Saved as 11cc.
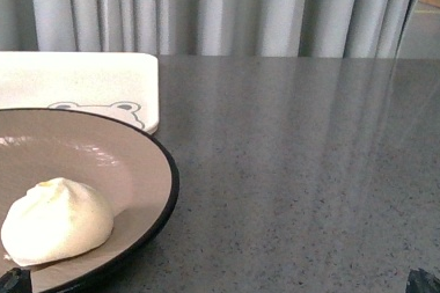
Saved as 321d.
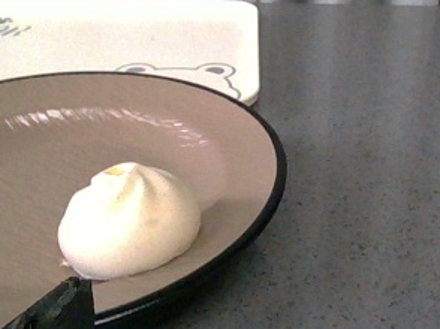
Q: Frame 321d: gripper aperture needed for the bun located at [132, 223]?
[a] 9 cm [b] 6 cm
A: [b]
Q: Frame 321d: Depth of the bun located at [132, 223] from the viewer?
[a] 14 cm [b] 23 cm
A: [b]
